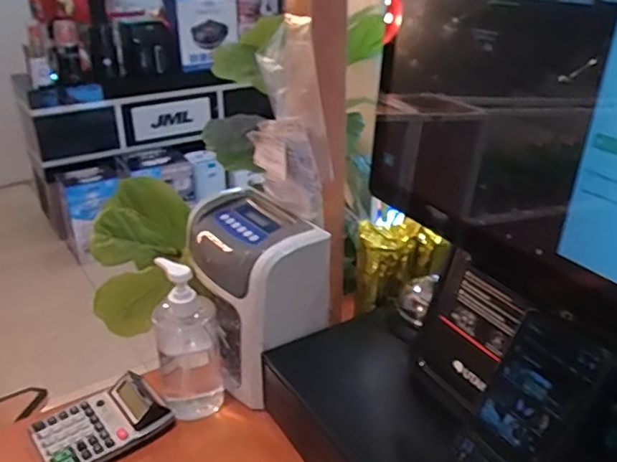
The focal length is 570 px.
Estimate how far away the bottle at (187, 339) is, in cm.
67.3
